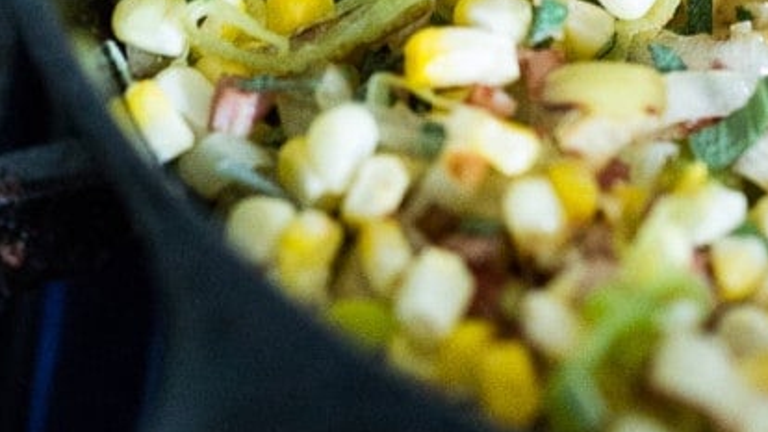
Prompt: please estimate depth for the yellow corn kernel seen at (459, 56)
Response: about 27.1 centimeters

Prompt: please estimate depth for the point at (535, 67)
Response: about 27.8 centimeters

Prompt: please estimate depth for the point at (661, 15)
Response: about 29.2 centimeters

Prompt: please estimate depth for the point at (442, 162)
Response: about 26.3 centimeters

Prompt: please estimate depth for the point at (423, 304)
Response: about 25.1 centimeters

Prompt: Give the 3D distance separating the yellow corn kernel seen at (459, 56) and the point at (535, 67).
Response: about 1.1 centimeters

